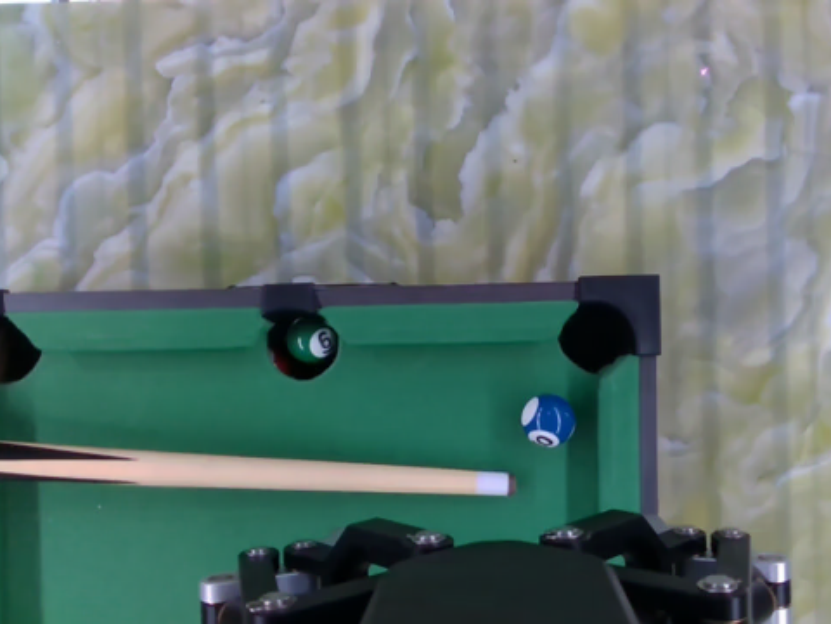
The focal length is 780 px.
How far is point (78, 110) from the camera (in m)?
0.438
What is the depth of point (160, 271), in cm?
44.0
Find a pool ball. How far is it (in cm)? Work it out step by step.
Location: (547, 413)
Opposite edges: (521, 421), (573, 421)
Span in pixels = 573 - 521 = 52 px
Actual span ≈ 2.5 cm
Depth = focal length * actual span / span in pixels = 780 * 2.5 / 52 = 37.5 cm
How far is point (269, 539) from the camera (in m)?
0.392
